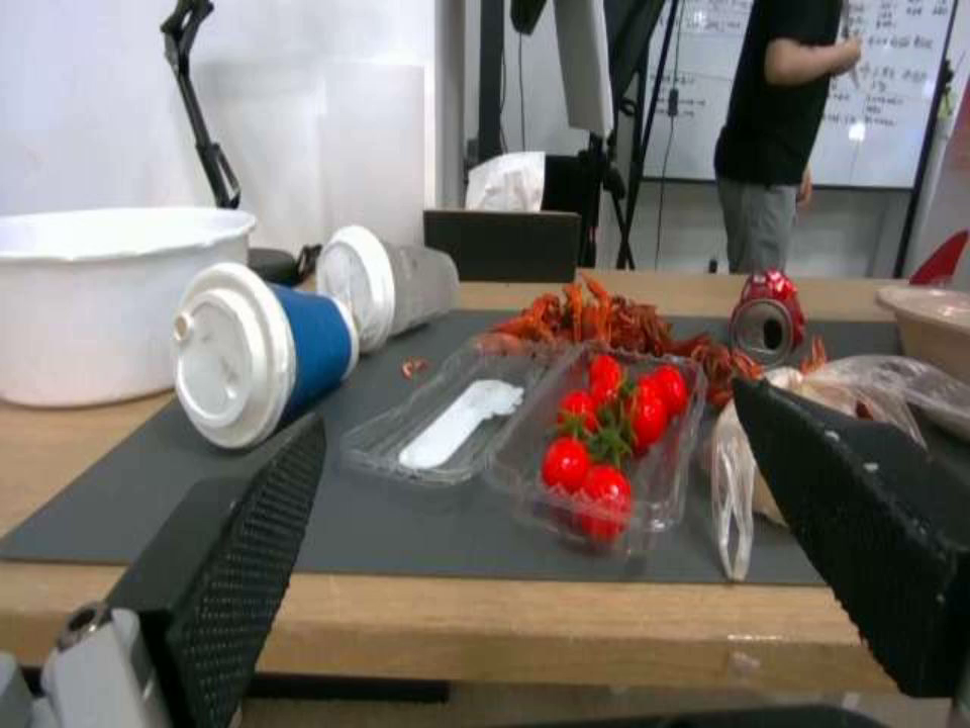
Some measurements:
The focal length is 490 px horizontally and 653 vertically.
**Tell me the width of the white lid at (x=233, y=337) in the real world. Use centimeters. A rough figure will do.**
~8 cm

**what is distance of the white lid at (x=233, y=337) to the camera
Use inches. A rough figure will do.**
~12 in

